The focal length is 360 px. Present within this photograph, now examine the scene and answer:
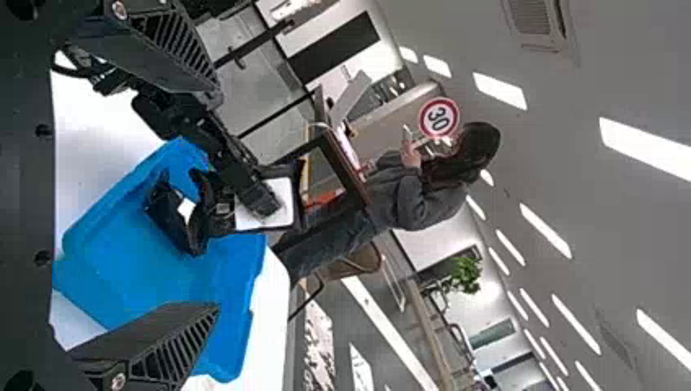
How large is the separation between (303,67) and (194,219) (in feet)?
23.486

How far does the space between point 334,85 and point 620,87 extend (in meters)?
5.406

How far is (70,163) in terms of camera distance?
43.7 cm

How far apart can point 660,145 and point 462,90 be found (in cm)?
327.6

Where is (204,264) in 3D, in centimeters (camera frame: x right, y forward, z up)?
(-23.5, 57.0, -11.4)

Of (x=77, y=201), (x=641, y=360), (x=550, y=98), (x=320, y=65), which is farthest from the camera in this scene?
(x=320, y=65)

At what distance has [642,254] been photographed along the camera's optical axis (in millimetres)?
3227

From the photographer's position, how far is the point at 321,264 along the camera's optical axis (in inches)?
61.04

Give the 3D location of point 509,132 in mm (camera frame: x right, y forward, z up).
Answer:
(2036, 4516, 786)

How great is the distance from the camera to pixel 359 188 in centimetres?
140.3

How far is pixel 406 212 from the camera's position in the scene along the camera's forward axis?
1.451 meters

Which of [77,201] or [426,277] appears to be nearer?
[77,201]

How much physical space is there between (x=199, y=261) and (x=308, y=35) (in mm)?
7237

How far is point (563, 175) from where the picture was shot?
383.3 cm

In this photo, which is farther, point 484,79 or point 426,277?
point 426,277

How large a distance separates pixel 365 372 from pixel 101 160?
3.225m

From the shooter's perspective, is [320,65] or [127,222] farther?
[320,65]

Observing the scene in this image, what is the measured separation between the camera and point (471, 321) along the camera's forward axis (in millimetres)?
8325

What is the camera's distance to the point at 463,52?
461.2cm

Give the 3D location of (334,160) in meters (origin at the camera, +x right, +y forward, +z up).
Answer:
(-0.059, 1.360, 0.129)

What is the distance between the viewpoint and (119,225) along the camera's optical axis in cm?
44.2

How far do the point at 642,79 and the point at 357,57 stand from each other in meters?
5.558

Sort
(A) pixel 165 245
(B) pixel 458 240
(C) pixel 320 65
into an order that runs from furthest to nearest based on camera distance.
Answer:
(B) pixel 458 240
(C) pixel 320 65
(A) pixel 165 245
